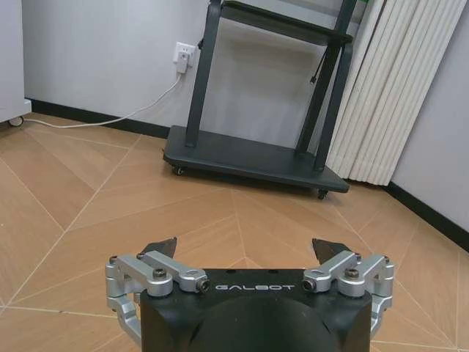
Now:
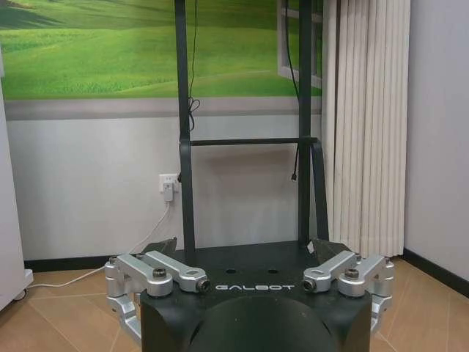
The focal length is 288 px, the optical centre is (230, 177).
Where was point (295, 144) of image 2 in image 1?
[324, 47]
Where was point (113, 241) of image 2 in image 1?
[116, 102]
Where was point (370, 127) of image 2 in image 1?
[405, 49]
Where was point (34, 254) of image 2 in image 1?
[36, 93]
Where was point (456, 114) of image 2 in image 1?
out of view
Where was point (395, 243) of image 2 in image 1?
[384, 173]
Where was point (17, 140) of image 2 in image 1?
out of view
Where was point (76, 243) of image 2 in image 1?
[78, 94]
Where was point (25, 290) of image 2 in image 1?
[22, 117]
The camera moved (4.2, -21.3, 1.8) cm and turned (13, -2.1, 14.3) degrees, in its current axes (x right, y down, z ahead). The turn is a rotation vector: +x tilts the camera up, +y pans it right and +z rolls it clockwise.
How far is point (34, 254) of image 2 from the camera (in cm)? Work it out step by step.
Same point in image 1: (36, 93)
Lens distortion: small
With the camera's turn undone = (36, 93) rotated by (-13, 2.1, -14.3) degrees = (49, 207)
Parallax in y = 207 - 254 = -47 px
Pixels from centre = 207 - 177 = 30 px
Depth = (focal length · move down - pixels from centre · move ahead) / parallax = (288 · (-21.3) - 30 · 1.8) / (-47) = (-6134.4 - 54) / (-47) = -6188.4 / (-47) = 131.7 cm
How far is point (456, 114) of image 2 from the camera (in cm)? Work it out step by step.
Same point in image 1: out of view, so can't triangulate
Estimated depth ≈ 107.9 cm
